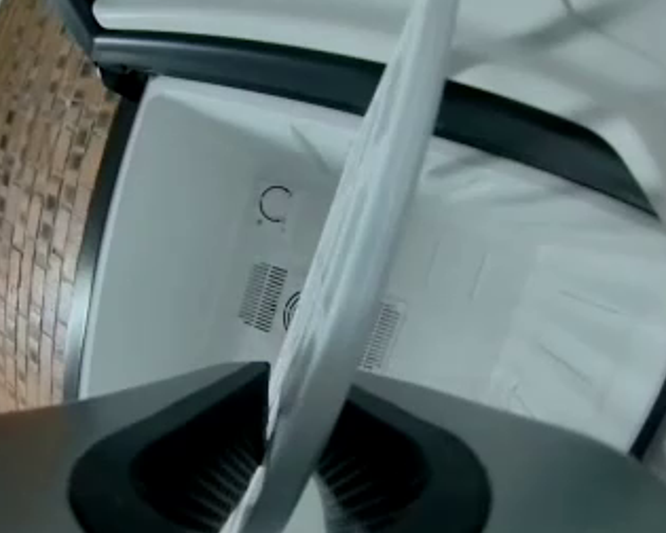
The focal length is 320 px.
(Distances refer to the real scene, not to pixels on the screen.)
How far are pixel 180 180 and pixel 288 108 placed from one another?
0.12m

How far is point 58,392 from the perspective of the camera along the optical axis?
67.8 centimetres

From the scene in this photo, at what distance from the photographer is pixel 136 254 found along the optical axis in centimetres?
21.6

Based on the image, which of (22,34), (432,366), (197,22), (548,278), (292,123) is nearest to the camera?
(197,22)

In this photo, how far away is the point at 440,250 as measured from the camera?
0.37 metres

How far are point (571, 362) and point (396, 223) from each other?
0.31 meters

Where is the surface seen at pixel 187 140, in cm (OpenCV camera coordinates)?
(-11.1, -9.4, 21.3)

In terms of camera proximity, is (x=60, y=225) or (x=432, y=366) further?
(x=60, y=225)

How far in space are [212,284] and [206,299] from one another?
0.02m

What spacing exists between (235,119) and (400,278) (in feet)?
0.84

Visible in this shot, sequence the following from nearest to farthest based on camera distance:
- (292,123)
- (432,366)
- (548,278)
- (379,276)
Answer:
(379,276) < (292,123) < (548,278) < (432,366)

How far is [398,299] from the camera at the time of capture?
37.9 centimetres

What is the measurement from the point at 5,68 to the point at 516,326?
53.69 inches

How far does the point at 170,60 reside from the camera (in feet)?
0.40

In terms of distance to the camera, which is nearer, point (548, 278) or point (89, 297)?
point (89, 297)

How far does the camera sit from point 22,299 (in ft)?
2.11

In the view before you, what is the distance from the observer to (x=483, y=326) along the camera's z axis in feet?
1.23

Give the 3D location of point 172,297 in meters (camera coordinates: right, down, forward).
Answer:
(-0.150, 0.033, 0.279)

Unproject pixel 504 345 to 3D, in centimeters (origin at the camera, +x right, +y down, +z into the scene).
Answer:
(20.7, 10.0, 37.4)

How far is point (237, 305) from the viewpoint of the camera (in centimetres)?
39.5

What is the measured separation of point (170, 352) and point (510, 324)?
0.38m

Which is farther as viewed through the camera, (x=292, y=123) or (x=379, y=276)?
(x=292, y=123)

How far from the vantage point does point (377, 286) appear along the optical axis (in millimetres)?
64
